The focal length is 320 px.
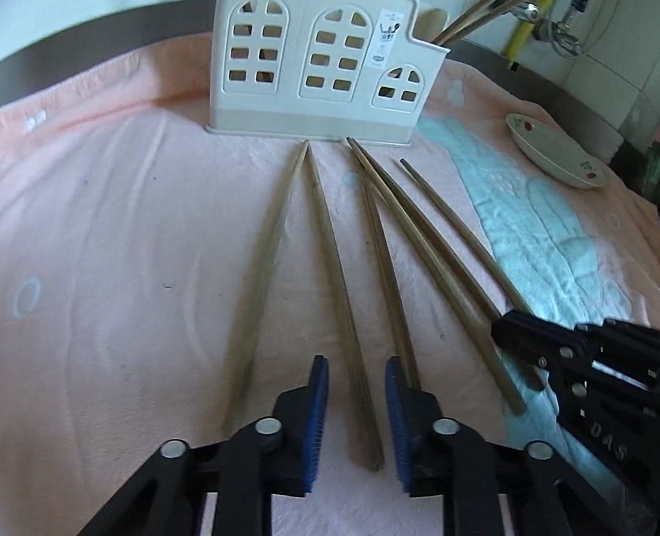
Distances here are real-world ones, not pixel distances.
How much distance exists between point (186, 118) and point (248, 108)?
7.2cm

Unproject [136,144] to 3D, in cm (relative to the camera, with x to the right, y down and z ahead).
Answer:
(-16.4, -10.5, 21.4)

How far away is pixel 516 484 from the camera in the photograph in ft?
0.18

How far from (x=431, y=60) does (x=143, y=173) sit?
243mm

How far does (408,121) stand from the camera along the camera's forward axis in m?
0.26

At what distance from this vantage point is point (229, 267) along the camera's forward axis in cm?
15.8

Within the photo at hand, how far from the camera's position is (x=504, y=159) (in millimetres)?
336

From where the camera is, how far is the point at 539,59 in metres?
0.39

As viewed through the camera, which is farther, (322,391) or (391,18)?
(391,18)

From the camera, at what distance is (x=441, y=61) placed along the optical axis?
0.22 metres

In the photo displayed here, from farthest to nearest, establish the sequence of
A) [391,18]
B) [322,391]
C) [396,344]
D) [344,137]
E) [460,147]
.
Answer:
[460,147]
[344,137]
[391,18]
[396,344]
[322,391]

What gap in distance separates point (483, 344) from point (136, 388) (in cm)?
17.2

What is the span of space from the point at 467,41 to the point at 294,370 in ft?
1.57

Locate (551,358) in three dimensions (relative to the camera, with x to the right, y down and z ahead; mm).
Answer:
(105, 42, 119)

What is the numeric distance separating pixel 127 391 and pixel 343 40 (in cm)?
25.5

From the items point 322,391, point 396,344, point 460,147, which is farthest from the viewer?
point 460,147

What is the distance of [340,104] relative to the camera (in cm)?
23.7

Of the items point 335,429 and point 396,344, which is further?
point 396,344

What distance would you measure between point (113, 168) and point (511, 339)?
0.29 meters

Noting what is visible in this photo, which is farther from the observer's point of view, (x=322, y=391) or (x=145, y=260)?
(x=145, y=260)

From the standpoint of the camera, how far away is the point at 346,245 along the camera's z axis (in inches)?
7.19

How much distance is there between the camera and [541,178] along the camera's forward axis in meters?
0.33

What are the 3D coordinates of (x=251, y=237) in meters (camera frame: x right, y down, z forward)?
(-0.044, -0.017, 0.173)
